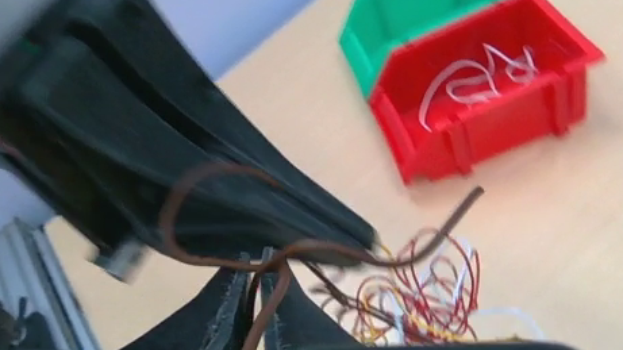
Input: How wide should I open the fingers to get around the red plastic bin at pixel (466, 135)?
A: 6.2 cm
B: 9.0 cm
C: 12.9 cm
D: 18.6 cm
Output: C
Input: what is distance of the red plastic bin at pixel (466, 135) to the camera
A: 45.0 cm
B: 24.8 cm
Output: A
